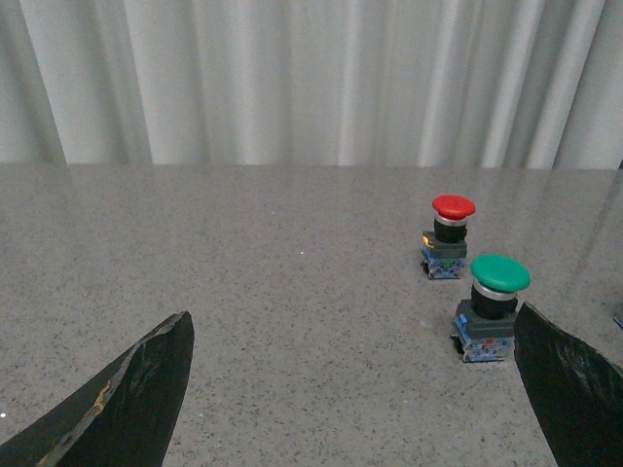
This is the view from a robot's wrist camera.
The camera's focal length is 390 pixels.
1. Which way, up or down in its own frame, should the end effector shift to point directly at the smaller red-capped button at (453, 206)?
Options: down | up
down
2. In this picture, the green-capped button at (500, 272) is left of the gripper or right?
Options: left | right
right
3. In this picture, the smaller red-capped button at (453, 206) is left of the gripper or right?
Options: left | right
right
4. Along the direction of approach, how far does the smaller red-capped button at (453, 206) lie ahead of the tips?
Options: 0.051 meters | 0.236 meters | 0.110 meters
0.236 meters
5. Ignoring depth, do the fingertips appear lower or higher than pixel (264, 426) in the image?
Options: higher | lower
higher
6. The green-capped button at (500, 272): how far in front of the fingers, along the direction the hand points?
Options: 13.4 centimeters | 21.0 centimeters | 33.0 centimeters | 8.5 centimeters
13.4 centimeters
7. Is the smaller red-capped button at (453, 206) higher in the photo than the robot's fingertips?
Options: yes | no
yes
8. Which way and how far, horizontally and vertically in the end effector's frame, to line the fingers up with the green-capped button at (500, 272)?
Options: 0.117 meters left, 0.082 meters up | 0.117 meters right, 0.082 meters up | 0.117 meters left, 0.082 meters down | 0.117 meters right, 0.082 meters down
0.117 meters right, 0.082 meters down
